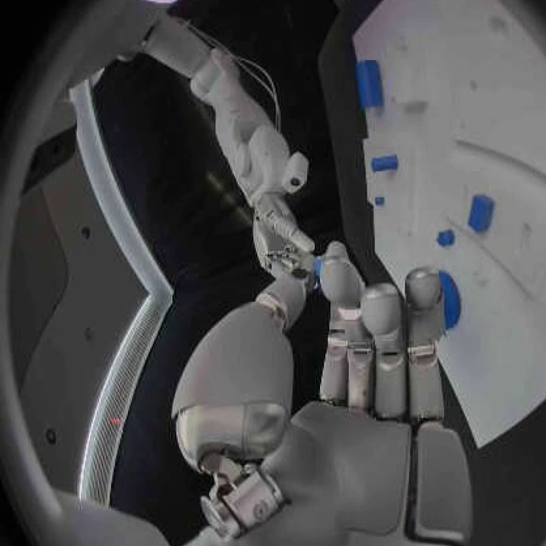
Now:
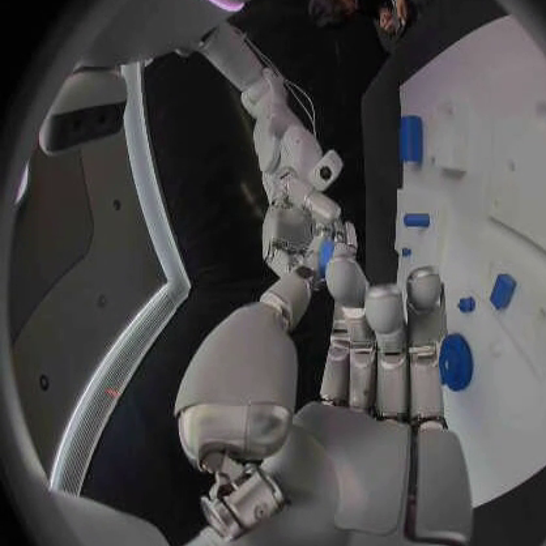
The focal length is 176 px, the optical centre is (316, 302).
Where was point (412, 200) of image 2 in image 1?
[378, 146]
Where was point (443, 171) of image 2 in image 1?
[405, 108]
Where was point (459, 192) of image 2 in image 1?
[423, 125]
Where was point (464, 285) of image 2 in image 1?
[440, 217]
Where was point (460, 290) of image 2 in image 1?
[437, 223]
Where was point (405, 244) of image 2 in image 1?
[377, 193]
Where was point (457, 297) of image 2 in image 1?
[435, 231]
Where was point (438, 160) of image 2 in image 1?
[398, 98]
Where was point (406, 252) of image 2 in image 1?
[380, 201]
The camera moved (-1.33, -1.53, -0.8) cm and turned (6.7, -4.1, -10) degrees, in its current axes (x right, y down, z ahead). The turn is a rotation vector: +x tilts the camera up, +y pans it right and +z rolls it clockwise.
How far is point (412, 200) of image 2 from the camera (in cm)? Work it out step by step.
In image 1: (378, 146)
Lens distortion: too large to triangulate
Depth ≈ 26.3 cm
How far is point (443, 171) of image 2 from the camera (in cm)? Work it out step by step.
In image 1: (405, 108)
Lens distortion: too large to triangulate
Depth ≈ 17.1 cm
